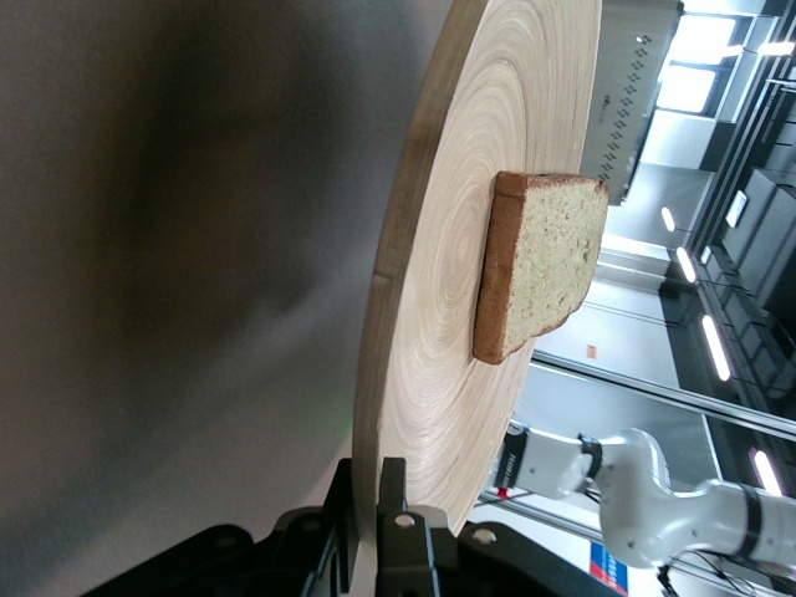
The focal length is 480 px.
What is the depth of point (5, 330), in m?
0.102
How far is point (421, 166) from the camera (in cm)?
11.5
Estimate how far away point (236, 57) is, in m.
0.147
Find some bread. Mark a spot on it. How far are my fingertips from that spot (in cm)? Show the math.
Where the fingertips would meet: at (371, 486), depth ≈ 16.4 cm
Bread: at (549, 218), depth ≈ 23.9 cm
Forward = object depth - fingertip depth = 23.9 - 16.4 = 7.5 cm
Right of the fingertips ≈ 8.3 cm
Down from the fingertips ≈ -10.5 cm
Total distance = sqrt(forward^2 + right^2 + down^2) = sqrt(7.5^2 + 8.3^2 + (-10.5)^2) = 15.3 cm
